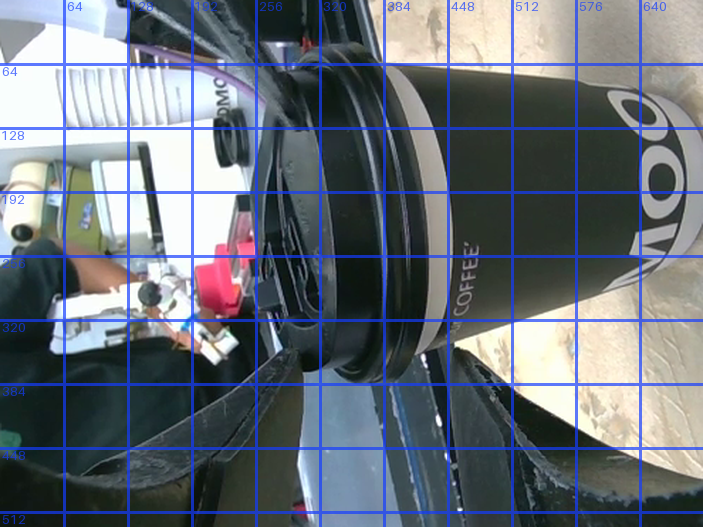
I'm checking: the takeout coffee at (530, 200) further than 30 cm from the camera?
no
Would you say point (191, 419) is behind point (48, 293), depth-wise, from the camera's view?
no
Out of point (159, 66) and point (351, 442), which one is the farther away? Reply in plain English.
Point (159, 66) is more distant.
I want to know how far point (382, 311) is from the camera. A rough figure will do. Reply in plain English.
About 12 cm.
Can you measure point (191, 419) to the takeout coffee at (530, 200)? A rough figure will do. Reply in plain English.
My estimate is 9 cm.
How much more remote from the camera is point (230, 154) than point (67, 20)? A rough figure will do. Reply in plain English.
Point (230, 154) sits 53 cm further back.
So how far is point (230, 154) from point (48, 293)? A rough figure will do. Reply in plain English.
~52 cm
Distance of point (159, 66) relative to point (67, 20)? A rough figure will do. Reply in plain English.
Close to 55 cm.
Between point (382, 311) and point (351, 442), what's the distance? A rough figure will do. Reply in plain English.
Roughly 47 cm.
